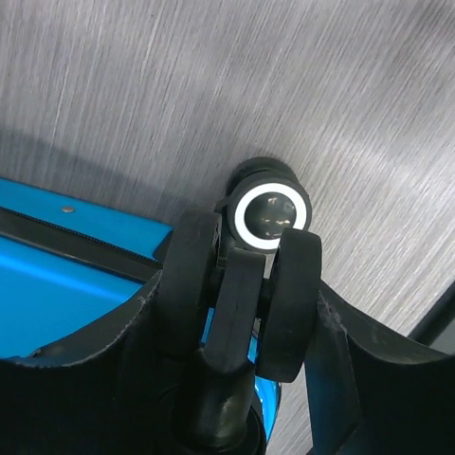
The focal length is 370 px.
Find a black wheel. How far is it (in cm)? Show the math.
Position in the image: (288, 322)
Endpoints: (275, 380), (307, 232)
Apparent span = √((307 − 275)² + (380 − 232)²) = 151 px
True span ≈ 4.9 cm
Distance = focal length × true span / apparent span = 370 × 4.9 / 151 = 12.0 cm
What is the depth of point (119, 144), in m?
0.282
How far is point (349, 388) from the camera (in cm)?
7.0
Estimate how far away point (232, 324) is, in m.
0.113
